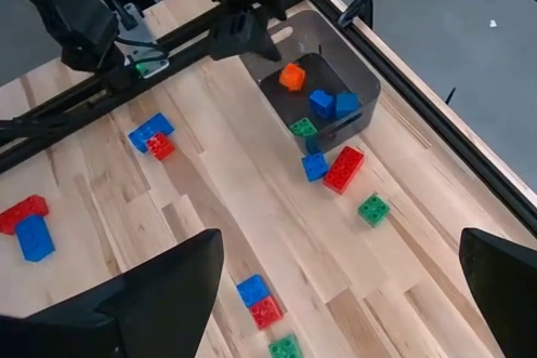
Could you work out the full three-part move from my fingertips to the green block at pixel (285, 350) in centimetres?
4.4 to the left / 28.3 down / 23.0 forward
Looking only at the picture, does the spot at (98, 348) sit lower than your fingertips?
yes
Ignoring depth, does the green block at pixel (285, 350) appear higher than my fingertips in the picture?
no
